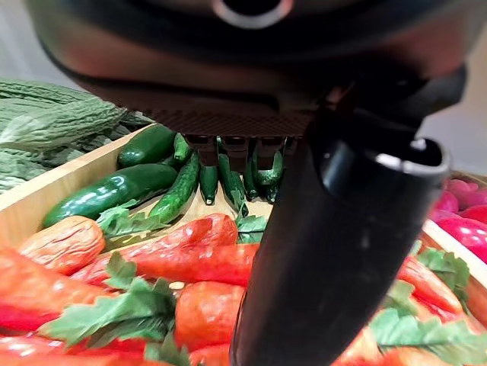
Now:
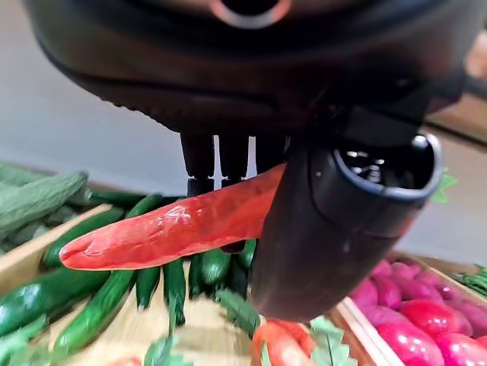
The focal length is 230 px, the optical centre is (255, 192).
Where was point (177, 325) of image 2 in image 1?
[243, 213]
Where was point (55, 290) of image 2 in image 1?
[139, 180]
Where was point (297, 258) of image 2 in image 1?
on the gripper
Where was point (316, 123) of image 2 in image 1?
on the gripper
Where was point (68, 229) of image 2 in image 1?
[134, 138]
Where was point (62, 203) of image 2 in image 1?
[123, 117]
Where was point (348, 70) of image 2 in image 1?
on the gripper
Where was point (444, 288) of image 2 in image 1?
out of view
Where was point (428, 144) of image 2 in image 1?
on the gripper
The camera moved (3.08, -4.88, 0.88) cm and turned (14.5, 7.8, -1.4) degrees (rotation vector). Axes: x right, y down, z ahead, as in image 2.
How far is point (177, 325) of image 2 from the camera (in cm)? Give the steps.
Same point in image 1: (243, 213)
Lens distortion: small
Corrected for the turn = (243, 213) rotated by (-14.5, -7.8, 1.4) degrees = (208, 275)
Shift in y = 275 - 325 = -50 px
Pixels from centre = 275 - 192 = 83 px
Depth = (focal length * move down - pixels from centre * move ahead) / shift = (230 * (-4.88) - 83 * 0.88) / (-50) = (-1122.4 - 73.04) / (-50) = -1195.44 / (-50) = 23.9 cm
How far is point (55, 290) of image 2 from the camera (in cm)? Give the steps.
Same point in image 1: (139, 180)
Lens distortion: small
Corrected for the turn = (139, 180) rotated by (-14.5, -7.8, 1.4) degrees = (93, 237)
Shift in y = 237 - 290 = -53 px
Pixels from centre = 237 - 192 = 45 px
Depth = (focal length * move down - pixels from centre * move ahead) / shift = (230 * (-4.88) - 45 * 0.88) / (-53) = (-1122.4 - 39.6) / (-53) = -1162 / (-53) = 21.9 cm
